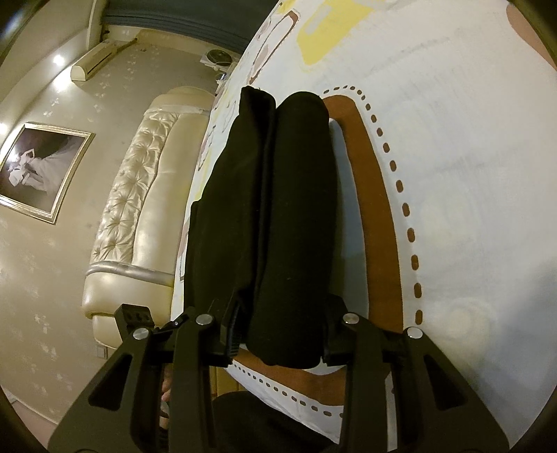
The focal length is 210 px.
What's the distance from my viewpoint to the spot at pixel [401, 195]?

87 millimeters

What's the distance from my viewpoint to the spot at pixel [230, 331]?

76 millimeters

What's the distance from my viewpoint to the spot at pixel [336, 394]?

86 millimeters

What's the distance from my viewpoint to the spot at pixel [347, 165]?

124 millimeters

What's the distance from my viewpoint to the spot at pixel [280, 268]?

87 millimeters

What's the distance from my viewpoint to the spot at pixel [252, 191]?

109 millimeters

